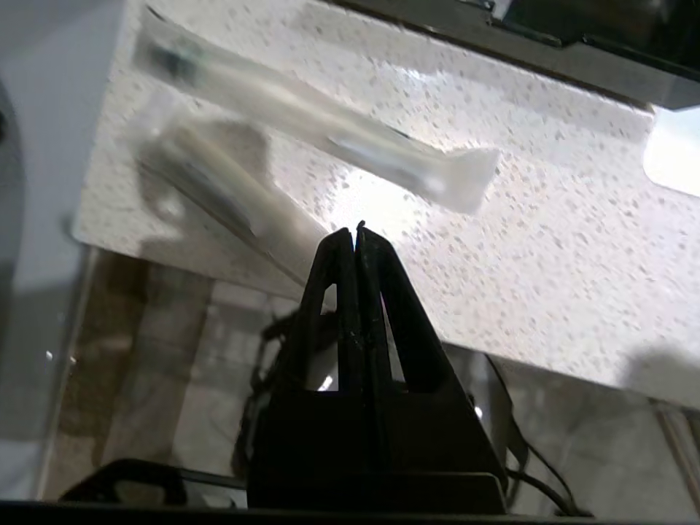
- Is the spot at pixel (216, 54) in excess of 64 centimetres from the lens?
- no
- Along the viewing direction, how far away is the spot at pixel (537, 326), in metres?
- Roughly 0.305 metres from the viewpoint.
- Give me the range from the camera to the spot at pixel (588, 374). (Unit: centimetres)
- Around 31.3 centimetres.
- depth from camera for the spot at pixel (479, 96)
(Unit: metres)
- Approximately 0.283 metres.
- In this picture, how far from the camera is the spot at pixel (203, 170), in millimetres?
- Maybe 264 millimetres.
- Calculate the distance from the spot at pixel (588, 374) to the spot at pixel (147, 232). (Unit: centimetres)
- Roughly 29.0 centimetres in a straight line.
